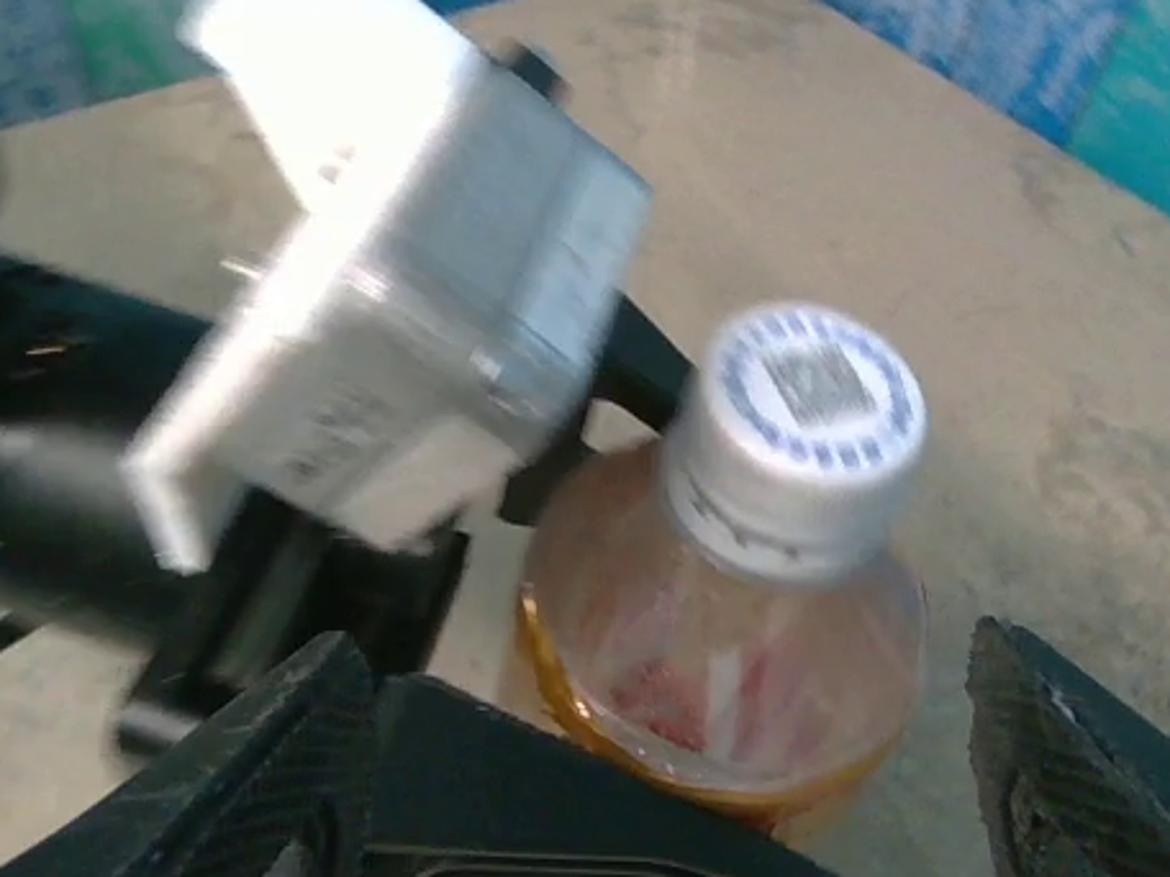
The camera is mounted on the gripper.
Wider than 6cm? I mean the white cap. Return a boolean.
False
Depth reading at the white cap? Tell me briefly.
Close to 11.9cm.
